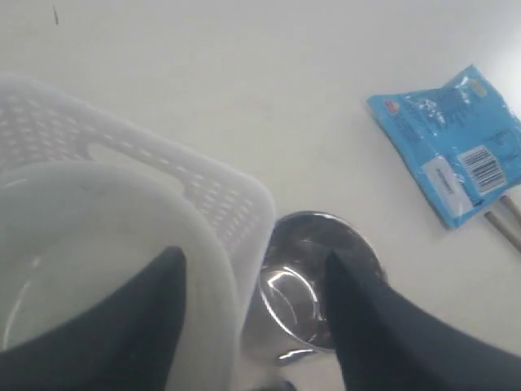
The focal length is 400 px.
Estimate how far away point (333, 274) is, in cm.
11.0
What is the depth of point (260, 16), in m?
0.397
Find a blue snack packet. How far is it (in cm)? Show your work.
Location: (454, 133)
Opposite edges: (428, 89), (497, 198)
Size in pixels = sqrt((497 - 428)**2 + (198 - 89)**2) = 129 px
True size ~ 10.8 cm
Depth = focal length * true size / size in pixels = 400 * 10.8 / 129 = 33.5 cm
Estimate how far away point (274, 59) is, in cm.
37.2
